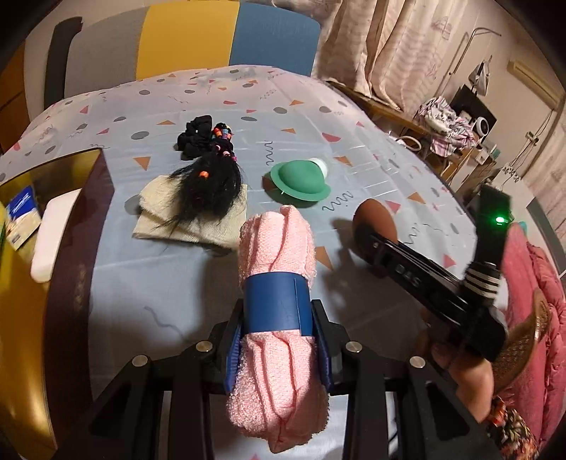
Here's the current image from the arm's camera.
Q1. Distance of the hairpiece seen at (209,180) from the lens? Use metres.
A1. It's roughly 0.160 metres from the lens.

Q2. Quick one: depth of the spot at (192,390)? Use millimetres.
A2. Its depth is about 53 millimetres.

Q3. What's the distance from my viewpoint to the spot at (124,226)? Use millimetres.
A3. It's 168 millimetres away.

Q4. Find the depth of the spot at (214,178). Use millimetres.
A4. 162 millimetres, roughly.

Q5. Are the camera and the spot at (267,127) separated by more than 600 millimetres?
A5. Nope.

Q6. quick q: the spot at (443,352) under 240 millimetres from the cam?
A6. Yep.

